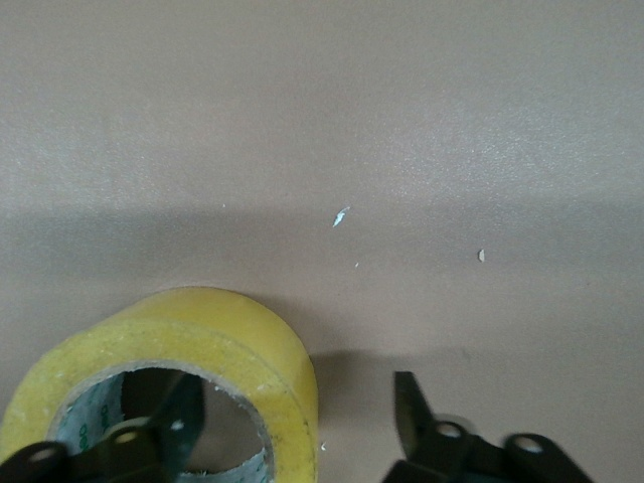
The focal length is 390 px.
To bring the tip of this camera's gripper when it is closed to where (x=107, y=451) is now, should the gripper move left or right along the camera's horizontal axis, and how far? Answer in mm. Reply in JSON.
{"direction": "left", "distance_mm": 47}

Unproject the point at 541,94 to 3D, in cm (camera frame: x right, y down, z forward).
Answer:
(9.1, -6.2, 16.1)

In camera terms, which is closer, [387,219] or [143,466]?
[143,466]

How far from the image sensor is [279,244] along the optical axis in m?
0.17

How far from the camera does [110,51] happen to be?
0.528ft

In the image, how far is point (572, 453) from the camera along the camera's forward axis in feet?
0.58

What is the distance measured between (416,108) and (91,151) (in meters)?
0.14

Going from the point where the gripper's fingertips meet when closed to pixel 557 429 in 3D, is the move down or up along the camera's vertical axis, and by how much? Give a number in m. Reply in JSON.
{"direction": "down", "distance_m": 0.025}

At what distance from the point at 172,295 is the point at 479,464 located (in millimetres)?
123

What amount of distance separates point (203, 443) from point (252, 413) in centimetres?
7.1

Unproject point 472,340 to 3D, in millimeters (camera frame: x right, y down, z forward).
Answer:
(66, 43, 172)

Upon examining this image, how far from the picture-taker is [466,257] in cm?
16.8

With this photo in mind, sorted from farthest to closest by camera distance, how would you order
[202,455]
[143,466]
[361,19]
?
[202,455] → [361,19] → [143,466]

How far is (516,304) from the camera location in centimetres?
17.1

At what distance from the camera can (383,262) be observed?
0.17 meters

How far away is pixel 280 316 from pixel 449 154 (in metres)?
0.10

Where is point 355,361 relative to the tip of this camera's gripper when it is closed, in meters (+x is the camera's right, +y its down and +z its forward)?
(0.025, -0.007, 0.009)

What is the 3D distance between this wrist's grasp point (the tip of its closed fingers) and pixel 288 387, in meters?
0.04

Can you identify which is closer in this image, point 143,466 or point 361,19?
point 143,466

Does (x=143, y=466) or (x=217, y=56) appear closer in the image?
(x=143, y=466)

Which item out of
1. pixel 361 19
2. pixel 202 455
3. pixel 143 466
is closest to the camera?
pixel 143 466

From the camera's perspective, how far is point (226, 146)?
0.16m

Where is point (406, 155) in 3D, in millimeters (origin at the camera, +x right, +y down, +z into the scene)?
(34, -37, 164)

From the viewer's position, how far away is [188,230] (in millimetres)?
168

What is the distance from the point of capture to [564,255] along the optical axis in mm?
168

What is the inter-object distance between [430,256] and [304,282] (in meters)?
0.06

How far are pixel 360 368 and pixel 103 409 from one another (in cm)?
11.0
